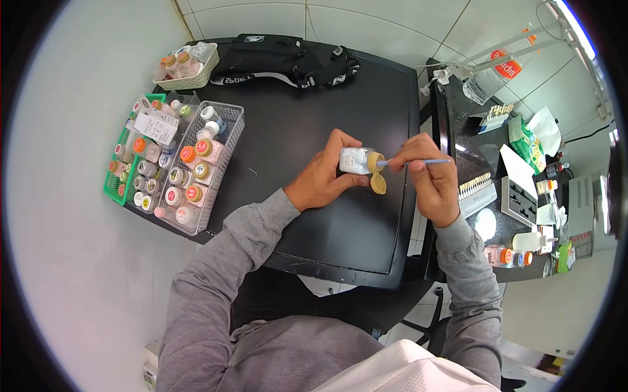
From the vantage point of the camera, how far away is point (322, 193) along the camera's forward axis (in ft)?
1.02

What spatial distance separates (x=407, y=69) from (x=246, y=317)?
833 millimetres

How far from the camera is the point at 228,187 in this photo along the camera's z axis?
0.41 metres

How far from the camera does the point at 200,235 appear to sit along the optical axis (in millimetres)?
360

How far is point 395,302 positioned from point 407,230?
26.1cm

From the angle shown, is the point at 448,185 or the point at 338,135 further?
the point at 338,135

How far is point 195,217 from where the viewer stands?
1.020 feet

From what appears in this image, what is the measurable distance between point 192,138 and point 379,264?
18.54 inches

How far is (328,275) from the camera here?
36.1 cm

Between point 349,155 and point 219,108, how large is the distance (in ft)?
0.97

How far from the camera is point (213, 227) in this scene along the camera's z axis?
38.2 centimetres

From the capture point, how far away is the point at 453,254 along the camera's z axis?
0.826 ft

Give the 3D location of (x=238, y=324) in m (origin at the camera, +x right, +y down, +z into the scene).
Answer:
(-0.213, 0.369, 0.430)

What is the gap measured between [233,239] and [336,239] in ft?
0.62

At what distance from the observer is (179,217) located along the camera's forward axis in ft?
0.97

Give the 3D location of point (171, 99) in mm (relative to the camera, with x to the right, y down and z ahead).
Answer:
(-360, -227, 367)

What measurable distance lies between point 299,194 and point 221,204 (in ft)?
0.65

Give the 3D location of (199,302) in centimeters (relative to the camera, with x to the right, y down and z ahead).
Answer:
(-17.3, 16.8, 22.7)

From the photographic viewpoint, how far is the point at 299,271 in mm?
359
